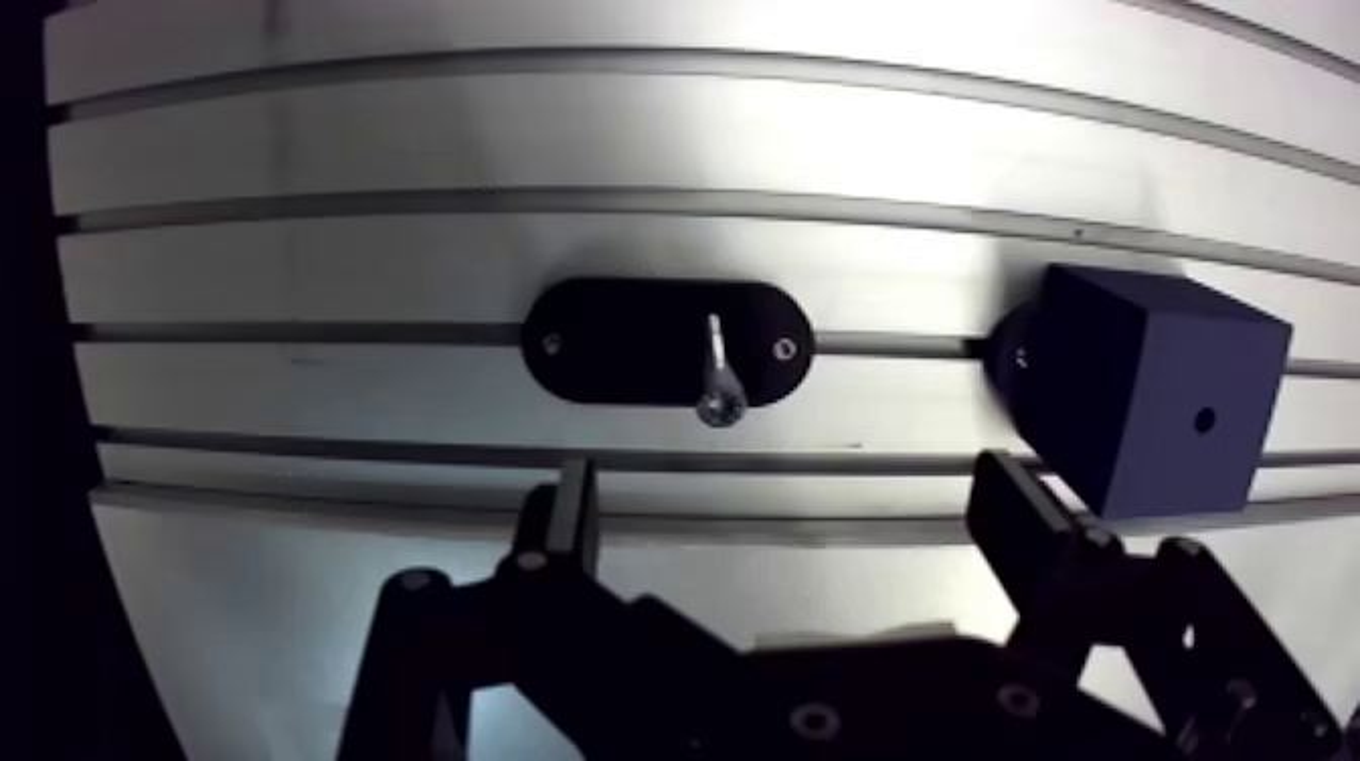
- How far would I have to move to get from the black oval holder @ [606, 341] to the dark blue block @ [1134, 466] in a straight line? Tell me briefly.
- Roughly 18.7 centimeters in a straight line.
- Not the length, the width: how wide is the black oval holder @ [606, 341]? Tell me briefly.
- Roughly 4.4 centimeters.
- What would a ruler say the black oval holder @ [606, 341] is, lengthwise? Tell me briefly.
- Approximately 10.4 centimeters.
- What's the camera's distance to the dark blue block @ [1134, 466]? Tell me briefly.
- Estimated at 22.4 centimeters.
